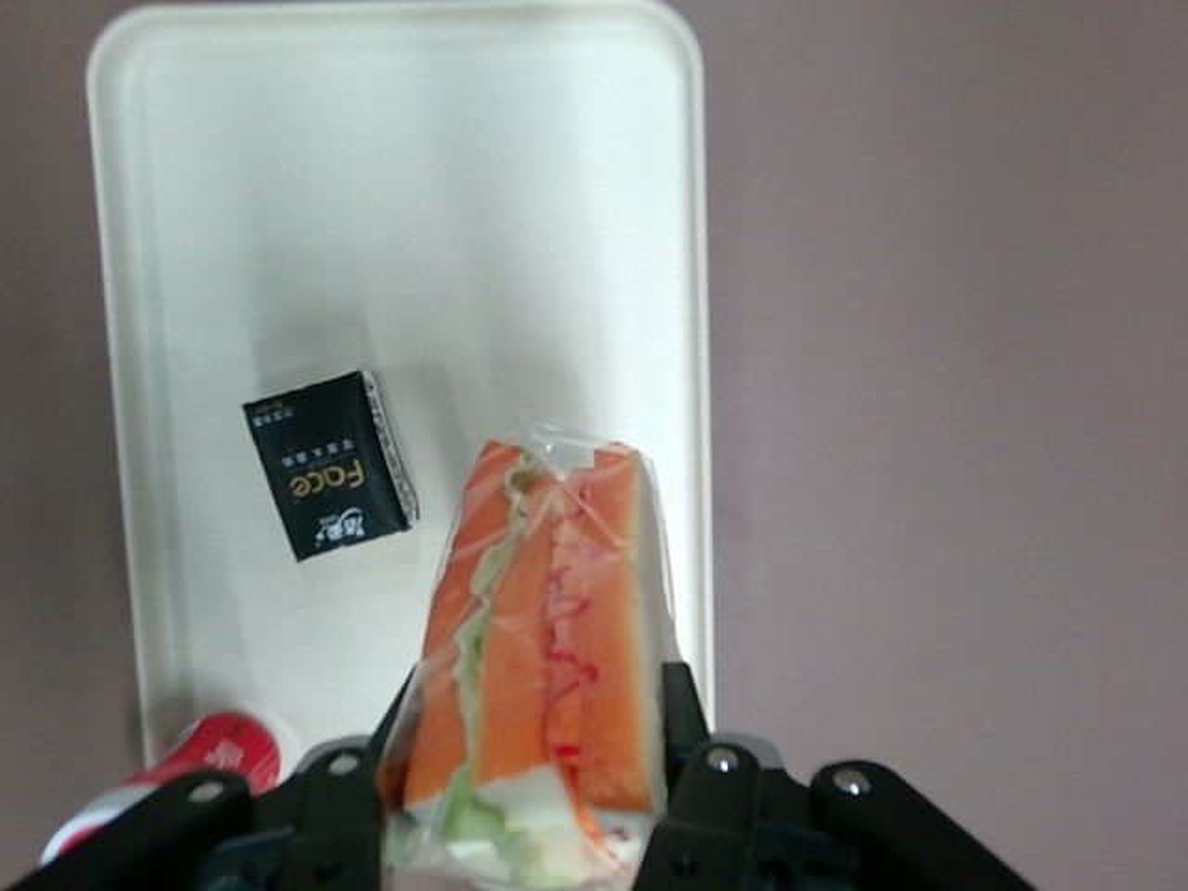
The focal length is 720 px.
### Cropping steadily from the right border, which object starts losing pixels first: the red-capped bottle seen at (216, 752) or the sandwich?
the sandwich

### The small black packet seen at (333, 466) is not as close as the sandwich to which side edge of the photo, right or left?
right

